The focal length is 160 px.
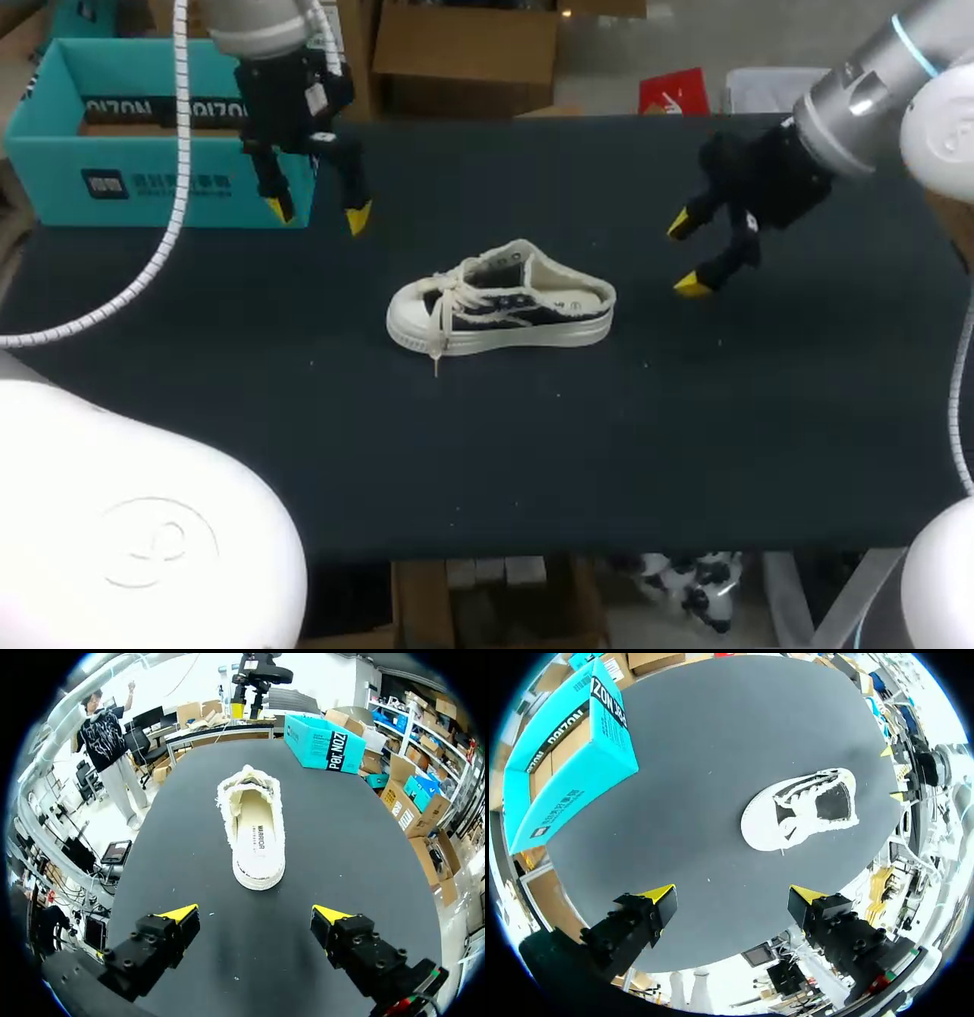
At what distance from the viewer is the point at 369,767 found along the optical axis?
4.190 feet

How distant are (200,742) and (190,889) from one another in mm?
1464

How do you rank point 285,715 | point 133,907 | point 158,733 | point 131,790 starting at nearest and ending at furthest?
point 133,907, point 285,715, point 131,790, point 158,733

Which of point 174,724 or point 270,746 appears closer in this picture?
point 270,746

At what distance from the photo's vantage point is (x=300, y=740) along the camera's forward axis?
424 mm

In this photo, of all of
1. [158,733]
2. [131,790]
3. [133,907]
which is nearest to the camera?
[133,907]

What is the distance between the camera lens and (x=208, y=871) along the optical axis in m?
0.248

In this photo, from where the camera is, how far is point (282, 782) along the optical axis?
1.304 feet

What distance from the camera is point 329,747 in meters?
0.383

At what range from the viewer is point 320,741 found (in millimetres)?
371

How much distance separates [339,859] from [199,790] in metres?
0.368

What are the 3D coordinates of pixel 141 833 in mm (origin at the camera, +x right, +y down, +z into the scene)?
(-263, -30, 309)

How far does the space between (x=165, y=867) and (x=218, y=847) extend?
104 millimetres

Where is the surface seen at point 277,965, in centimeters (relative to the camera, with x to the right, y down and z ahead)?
(3.2, 15.1, 15.9)

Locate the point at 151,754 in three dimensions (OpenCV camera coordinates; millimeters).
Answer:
(-1582, -1433, 1794)

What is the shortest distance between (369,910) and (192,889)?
0.285m

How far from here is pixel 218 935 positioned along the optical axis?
18.6 cm

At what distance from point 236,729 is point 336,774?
112.0cm

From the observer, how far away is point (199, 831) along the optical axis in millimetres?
300

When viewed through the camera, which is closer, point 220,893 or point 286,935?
point 286,935

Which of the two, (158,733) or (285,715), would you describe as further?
(158,733)

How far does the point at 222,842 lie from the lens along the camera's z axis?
0.925 ft

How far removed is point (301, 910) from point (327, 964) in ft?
0.296
